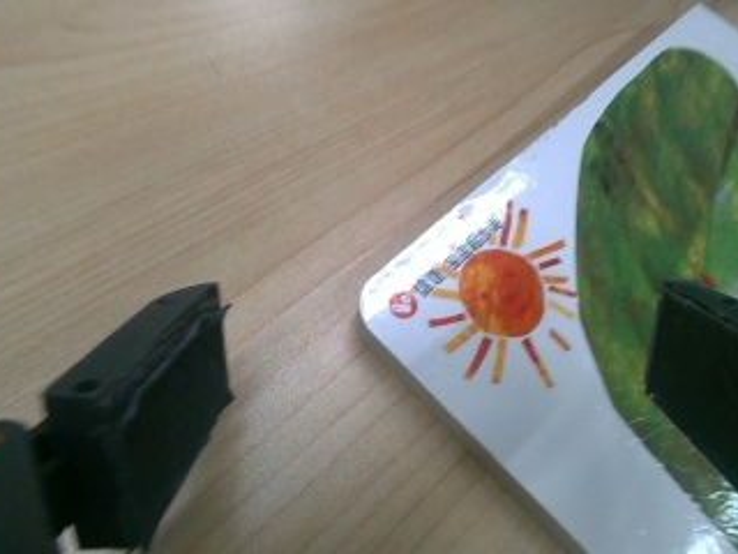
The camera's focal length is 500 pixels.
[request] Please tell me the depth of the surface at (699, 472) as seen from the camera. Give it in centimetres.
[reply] Roughly 11 centimetres from the viewpoint.
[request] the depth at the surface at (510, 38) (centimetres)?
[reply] 18 centimetres or so.
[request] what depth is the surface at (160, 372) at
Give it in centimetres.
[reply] Close to 7 centimetres.
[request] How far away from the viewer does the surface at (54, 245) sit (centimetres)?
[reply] The surface at (54, 245) sits about 12 centimetres away.
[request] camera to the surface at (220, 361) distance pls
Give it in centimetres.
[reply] Around 9 centimetres.
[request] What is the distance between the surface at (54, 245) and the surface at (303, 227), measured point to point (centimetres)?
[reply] Roughly 6 centimetres.
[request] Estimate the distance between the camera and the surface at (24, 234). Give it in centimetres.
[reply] That's 12 centimetres.
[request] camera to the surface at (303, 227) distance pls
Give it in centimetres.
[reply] I'd say 13 centimetres.
